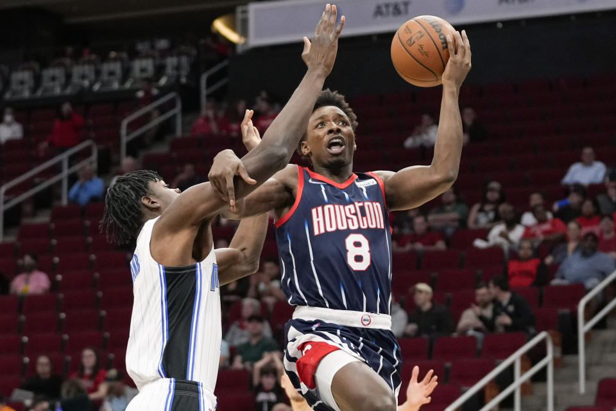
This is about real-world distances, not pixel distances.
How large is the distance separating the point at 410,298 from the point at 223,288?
2683 millimetres

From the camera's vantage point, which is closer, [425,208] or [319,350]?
[319,350]

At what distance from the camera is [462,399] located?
8484 mm

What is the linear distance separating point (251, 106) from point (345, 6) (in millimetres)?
2468

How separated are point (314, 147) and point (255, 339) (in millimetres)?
6144

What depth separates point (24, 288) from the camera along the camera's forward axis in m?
14.2

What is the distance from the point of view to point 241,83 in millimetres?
18828

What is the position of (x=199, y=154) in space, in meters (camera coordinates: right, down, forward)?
(-1.81, -0.85, 16.47)

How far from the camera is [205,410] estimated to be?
385 cm

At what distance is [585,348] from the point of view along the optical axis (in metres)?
10.4

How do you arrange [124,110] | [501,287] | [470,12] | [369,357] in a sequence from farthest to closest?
[124,110] → [470,12] → [501,287] → [369,357]

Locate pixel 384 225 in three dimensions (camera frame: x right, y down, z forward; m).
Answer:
(0.38, 0.10, 4.87)

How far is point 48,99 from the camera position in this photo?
2084cm

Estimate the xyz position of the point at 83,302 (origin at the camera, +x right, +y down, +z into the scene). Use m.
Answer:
(-3.06, 1.32, 13.46)

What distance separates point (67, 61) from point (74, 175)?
15.3 ft

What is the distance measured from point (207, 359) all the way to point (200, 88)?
1687 centimetres

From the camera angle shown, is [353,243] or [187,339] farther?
[353,243]

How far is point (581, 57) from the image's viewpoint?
654 inches

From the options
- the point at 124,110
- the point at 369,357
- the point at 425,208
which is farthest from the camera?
the point at 124,110

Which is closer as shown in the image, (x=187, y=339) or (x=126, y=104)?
(x=187, y=339)

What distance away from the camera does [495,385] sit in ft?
31.5

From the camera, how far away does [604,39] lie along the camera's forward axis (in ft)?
54.1

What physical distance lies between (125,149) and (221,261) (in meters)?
14.2
